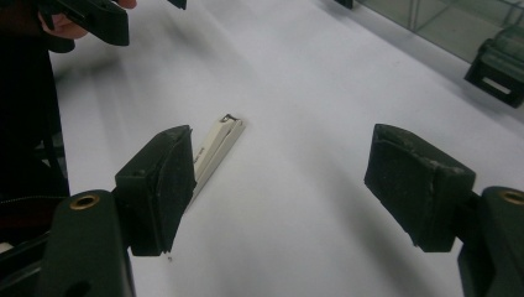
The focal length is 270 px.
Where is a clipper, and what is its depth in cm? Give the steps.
Location: (220, 145)
Edges: (200, 151), (219, 164)
Span in the image = √((219 − 200)² + (164 − 151)²) = 23 px
Actual span ≈ 1.5 cm
Distance from the camera = focal length × actual span ÷ span in the image = 270 × 1.5 ÷ 23 = 17.6 cm
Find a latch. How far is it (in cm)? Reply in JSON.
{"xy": [501, 68], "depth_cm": 11.8}
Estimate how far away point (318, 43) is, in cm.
19.1
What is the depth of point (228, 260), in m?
0.147
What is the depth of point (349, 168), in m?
0.145
